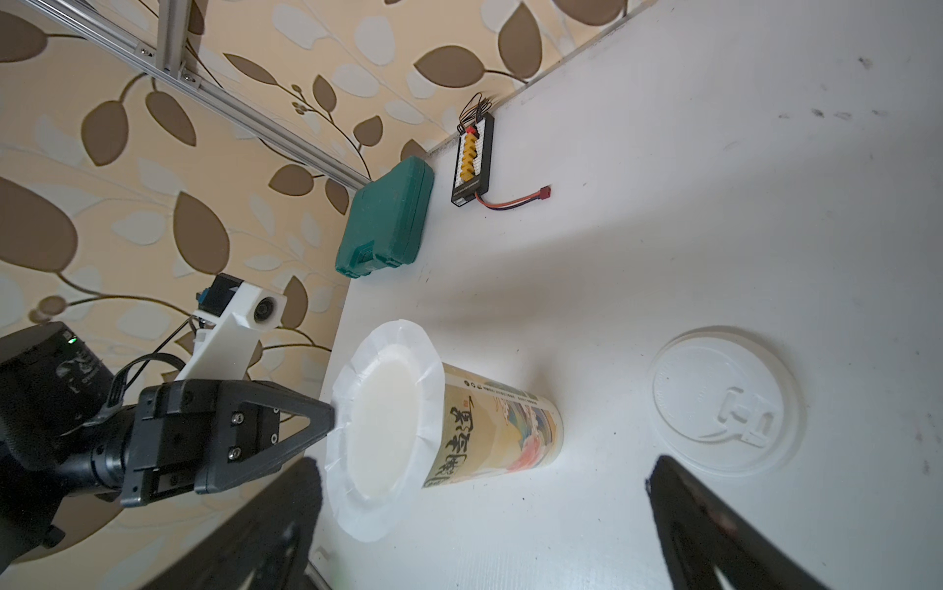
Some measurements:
Operator: You're trying to reach the stiff white lid at (725, 398). Move left or right?
Robot: Right
Operator: am i left of the round translucent leak-proof paper at (382, 424)
Yes or no?
Robot: No
Operator: Give the along-axis distance from the fingertip plane to the stiff white lid at (725, 398).
Robot: 4.4 inches
